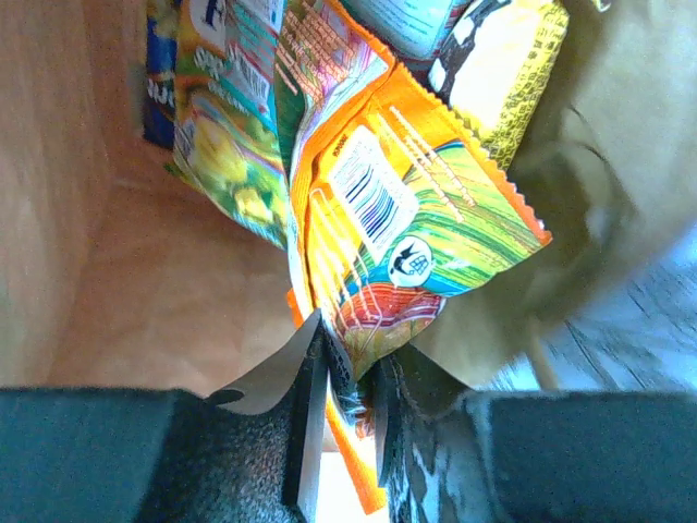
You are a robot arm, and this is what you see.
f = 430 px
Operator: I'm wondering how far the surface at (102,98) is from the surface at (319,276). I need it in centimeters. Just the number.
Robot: 25
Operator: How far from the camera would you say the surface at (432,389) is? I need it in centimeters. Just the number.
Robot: 8
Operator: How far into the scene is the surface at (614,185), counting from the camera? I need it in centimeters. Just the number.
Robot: 10
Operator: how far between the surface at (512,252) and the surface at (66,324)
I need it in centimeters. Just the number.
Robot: 26
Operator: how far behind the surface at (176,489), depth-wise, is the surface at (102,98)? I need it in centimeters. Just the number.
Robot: 25
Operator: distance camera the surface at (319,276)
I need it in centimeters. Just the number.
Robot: 11
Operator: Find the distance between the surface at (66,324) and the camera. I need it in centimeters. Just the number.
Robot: 25
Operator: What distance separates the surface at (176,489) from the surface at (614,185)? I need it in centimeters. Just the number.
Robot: 11
